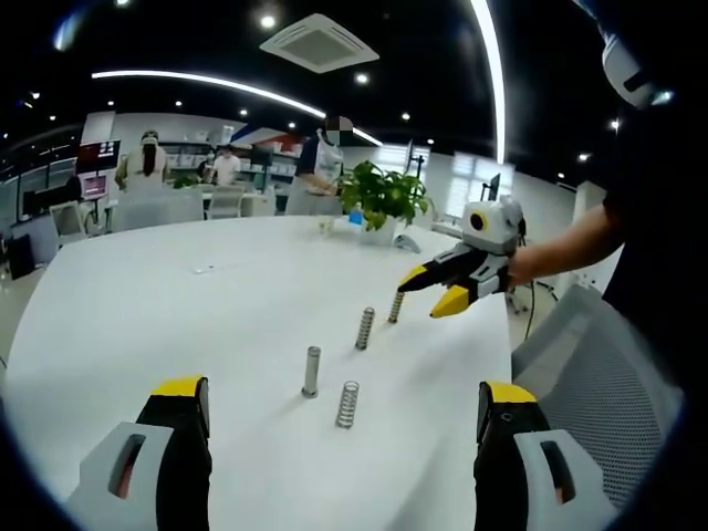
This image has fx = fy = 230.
Between the spot at <273, 126> and the spot at <526, 207>, what's closest to the camera?
The spot at <526, 207>
Give the depth of the spot at <302, 92> relative to the camera. Roughly is fine.
345 cm
Range to the spot at <404, 242>? Roughly is fine.
97 cm
Is the spot at <172, 209> more in the foreground than the spot at <239, 216>?
Yes
In this photo, does the spot at <543, 247> lie less than 10 cm from the point the shot was taken from?
No
Find the distance between the spot at <526, 207> and the spot at <543, 247>. Roughly is fine.
505 cm
Work out how far the spot at <172, 209> is from the spot at <273, 126>. Roughly is fine.
506 cm
